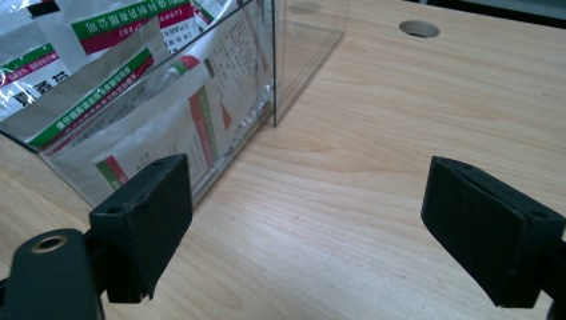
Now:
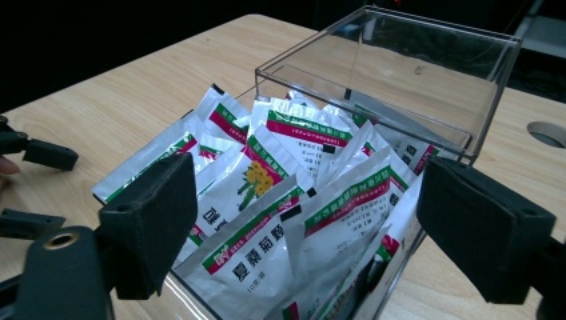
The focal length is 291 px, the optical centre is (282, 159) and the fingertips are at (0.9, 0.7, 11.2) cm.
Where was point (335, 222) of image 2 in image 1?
[128, 41]
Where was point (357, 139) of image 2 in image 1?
out of view
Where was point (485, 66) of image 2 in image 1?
out of view
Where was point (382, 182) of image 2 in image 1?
[177, 5]
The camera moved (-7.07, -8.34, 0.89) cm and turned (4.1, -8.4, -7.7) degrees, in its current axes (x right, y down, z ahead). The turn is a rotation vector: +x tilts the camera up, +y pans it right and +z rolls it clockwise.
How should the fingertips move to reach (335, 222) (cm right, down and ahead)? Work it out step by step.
Match in image 1: (128, 41)
Lens distortion: small
Without the rotation = (128, 41) rotated by (-4.1, 8.4, 7.7) degrees = (196, 56)
Parallax in y = 56 - 222 = -166 px
Pixels from centre = 56 - 159 = -103 px
Depth = (focal length · move down - pixels from centre · move ahead) / parallax = (291 · (-8.34) - (-103) · 0.89) / (-166) = (-2426.94 - (-91.67)) / (-166) = -2335.27 / (-166) = 14.1 cm
Right of the camera = (x - centre x) · depth / focal length = (335 - 282) · 14.1 / 291 = 2.6 cm
Down from the camera = (y - centre y) · depth / focal length = (222 - 159) · 14.1 / 291 = 3.1 cm
Offset = (right, down, depth) - fingertips = (2.6, 3.1, 14.1) - (0.9, 0.7, 11.2) = (1.7, 2.4, 2.9) cm
Between the fingers? no
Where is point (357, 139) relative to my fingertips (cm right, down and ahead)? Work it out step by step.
Match in image 1: out of view, so can't triangulate
Depth ≈ 17.3 cm
Right of the camera = (x - centre x) · depth / focal length = (357 - 282) · 17.3 / 291 = 4.5 cm
Down from the camera = (y - centre y) · depth / focal length = (139 - 159) · 17.3 / 291 = -1.2 cm
Offset = (right, down, depth) - fingertips = (4.5, -1.2, 17.3) - (0.9, 0.7, 11.2) = (3.6, -1.9, 6.1) cm
Between the fingers? no
